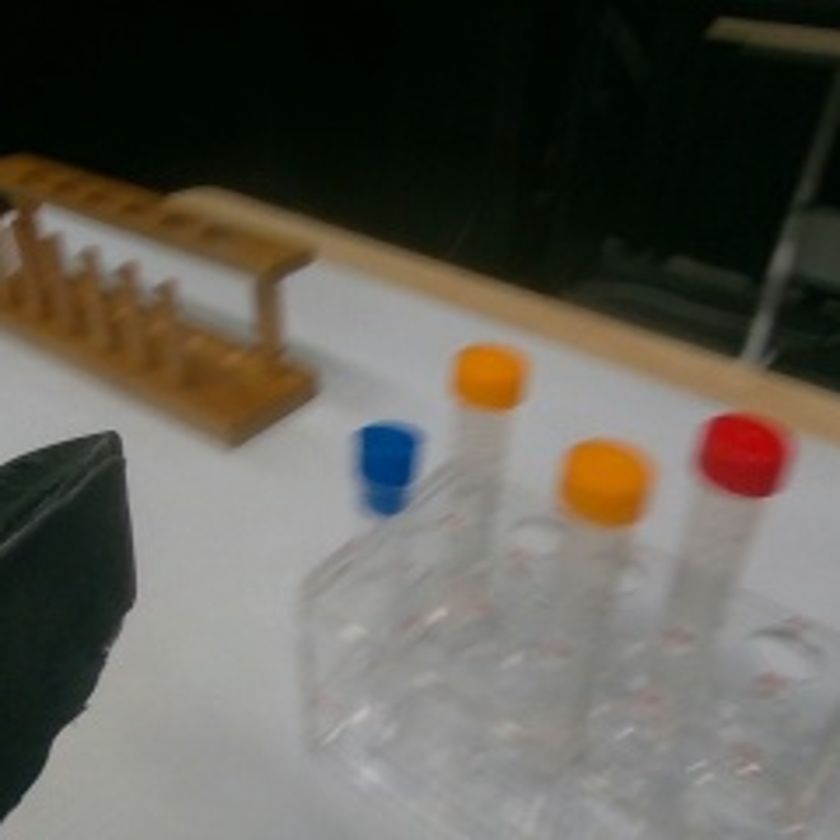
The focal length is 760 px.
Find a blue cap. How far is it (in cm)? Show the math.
Location: (390, 442)
Edge pixels: (386, 425), (386, 516)
Span in the image = 516 − 425 = 91 px
True span ≈ 2.2 cm
Depth = focal length × true span / span in the image = 760 × 2.2 / 91 = 18.4 cm
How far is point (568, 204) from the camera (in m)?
1.79
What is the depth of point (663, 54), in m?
2.01
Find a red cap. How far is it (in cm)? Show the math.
Location: (747, 446)
Edge pixels: (701, 455), (789, 455)
Span in the image = 789 − 701 = 88 px
True span ≈ 1.9 cm
Depth = focal length × true span / span in the image = 760 × 1.9 / 88 = 16.4 cm
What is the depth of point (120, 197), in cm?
41.9
